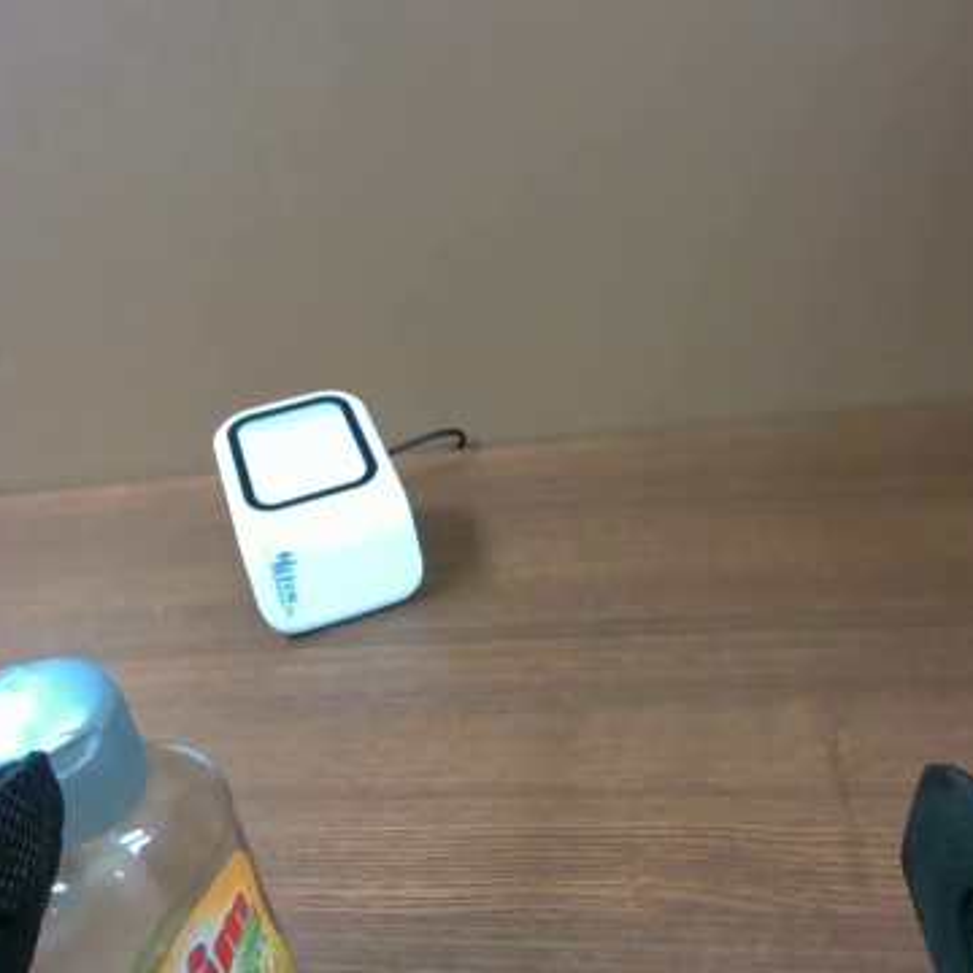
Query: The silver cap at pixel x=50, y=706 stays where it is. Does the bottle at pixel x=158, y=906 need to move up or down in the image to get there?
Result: Up
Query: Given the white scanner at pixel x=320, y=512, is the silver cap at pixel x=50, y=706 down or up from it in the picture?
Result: Down
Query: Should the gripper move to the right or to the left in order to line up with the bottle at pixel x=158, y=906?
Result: Left
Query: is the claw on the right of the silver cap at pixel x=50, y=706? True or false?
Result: True
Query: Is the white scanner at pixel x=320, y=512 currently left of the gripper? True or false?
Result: True
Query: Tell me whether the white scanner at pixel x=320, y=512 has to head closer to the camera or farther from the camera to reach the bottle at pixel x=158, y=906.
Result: Closer
